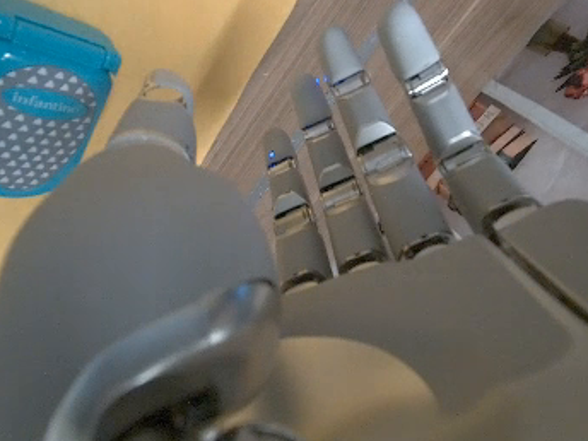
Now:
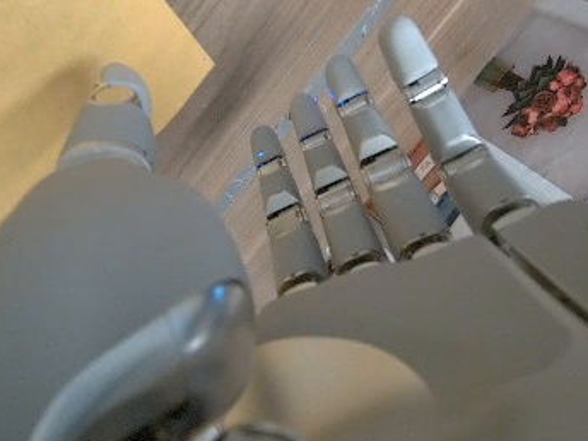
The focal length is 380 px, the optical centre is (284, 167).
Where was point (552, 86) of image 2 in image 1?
out of view
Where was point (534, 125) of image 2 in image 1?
out of view
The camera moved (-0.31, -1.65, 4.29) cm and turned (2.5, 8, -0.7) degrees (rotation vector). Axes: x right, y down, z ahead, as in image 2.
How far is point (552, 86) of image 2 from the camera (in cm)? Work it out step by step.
In image 1: out of view, so can't triangulate
Depth by eye ≈ 43.4 cm
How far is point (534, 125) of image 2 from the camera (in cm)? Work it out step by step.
In image 1: out of view, so can't triangulate
Depth by eye ≈ 43.3 cm
